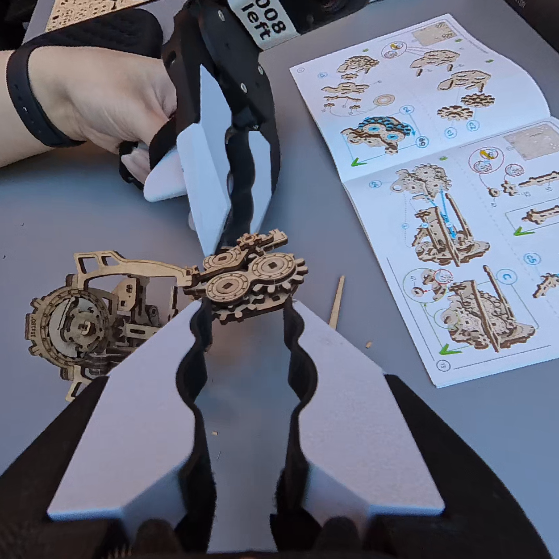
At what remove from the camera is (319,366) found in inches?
3.75

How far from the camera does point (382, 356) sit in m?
0.19

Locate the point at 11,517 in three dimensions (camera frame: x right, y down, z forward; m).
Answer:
(-0.046, 0.041, 0.053)

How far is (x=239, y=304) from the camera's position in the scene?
0.494 feet

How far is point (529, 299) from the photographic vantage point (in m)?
0.20

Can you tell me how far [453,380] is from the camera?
0.597ft

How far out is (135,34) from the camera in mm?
401

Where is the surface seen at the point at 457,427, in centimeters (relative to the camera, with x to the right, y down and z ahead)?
(8.4, 7.2, 16.9)

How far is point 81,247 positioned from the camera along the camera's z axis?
0.28 meters

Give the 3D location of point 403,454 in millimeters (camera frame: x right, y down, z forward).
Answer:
(25, 36, 70)

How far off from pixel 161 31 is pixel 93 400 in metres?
0.47

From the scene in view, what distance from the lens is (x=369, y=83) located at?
32.0 centimetres

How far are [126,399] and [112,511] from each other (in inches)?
1.12

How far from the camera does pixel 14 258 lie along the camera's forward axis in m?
0.28

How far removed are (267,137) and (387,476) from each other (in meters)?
0.23
